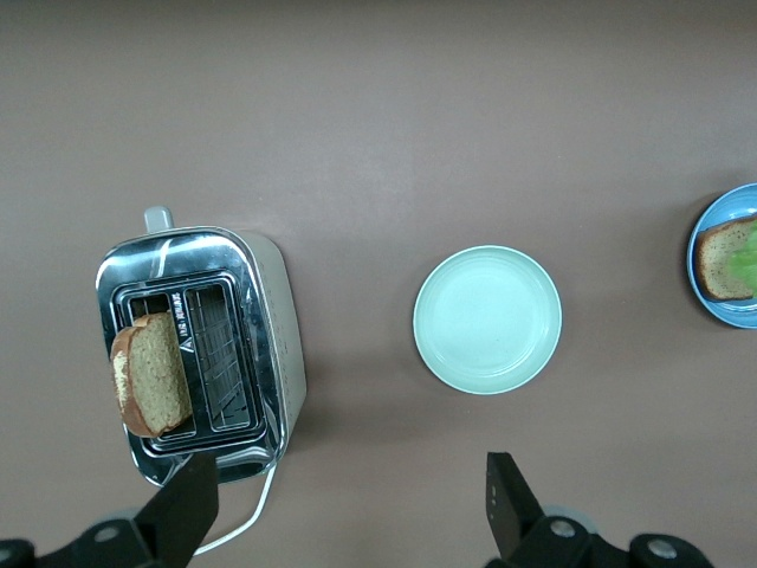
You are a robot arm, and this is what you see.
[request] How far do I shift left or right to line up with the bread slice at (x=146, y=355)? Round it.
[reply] 20 centimeters to the left
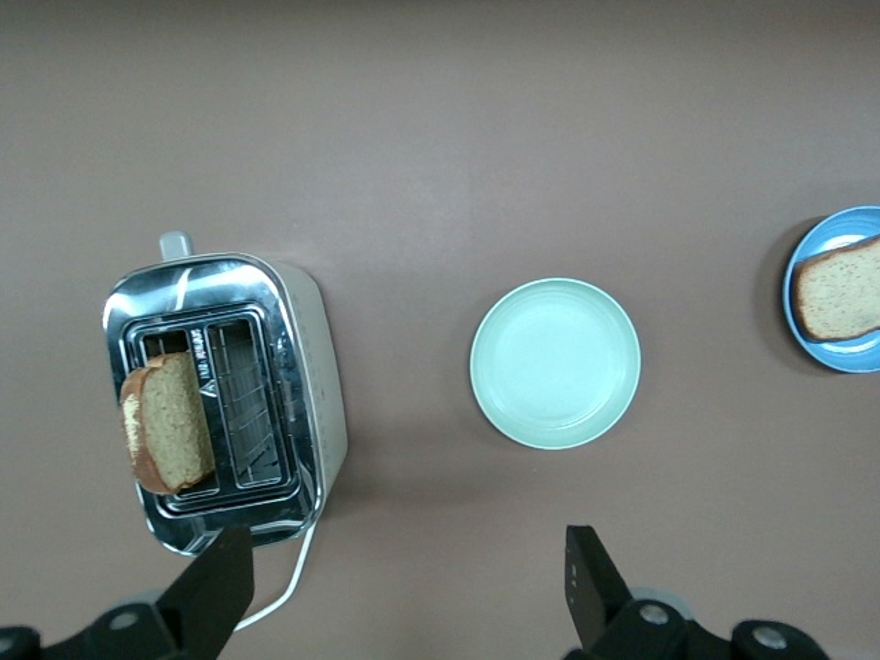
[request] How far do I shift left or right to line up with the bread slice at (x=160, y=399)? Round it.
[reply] 21 centimeters to the left
